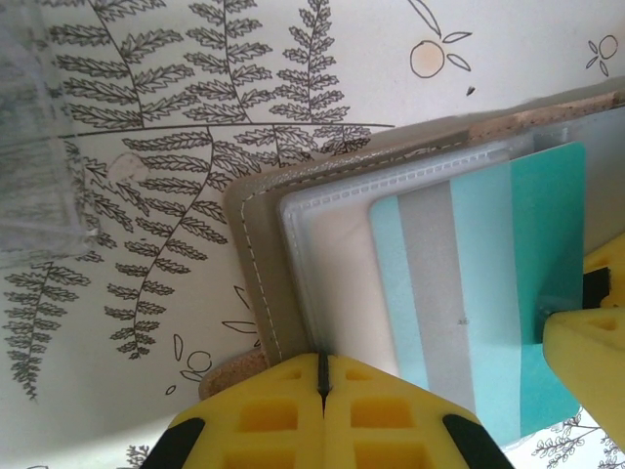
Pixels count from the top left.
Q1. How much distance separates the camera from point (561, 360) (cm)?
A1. It's about 9.4 cm away.

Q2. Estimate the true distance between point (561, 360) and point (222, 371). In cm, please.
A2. 8.4 cm or so.

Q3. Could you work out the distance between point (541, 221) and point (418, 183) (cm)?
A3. Roughly 3.4 cm in a straight line.

